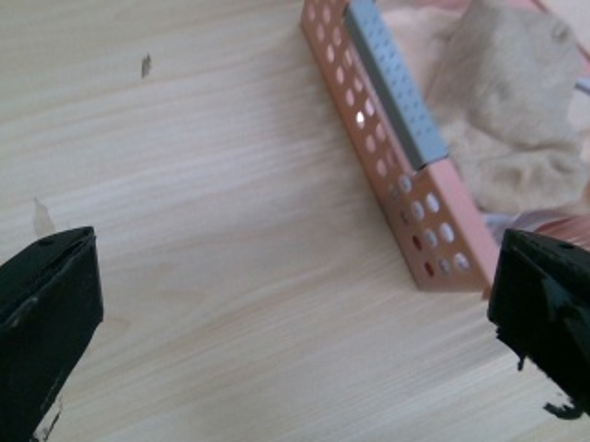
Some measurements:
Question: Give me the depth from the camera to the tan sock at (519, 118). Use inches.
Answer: The depth is 8.4 inches.

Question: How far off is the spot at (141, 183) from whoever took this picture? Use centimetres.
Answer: The spot at (141, 183) sits about 22.7 centimetres away.

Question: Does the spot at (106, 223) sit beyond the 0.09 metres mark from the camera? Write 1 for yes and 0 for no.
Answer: 1

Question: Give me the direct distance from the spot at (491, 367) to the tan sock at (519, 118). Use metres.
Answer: I'd say 0.142 metres.

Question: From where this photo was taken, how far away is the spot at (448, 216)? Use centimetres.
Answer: About 16.6 centimetres.

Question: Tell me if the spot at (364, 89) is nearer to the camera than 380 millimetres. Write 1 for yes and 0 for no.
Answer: 1

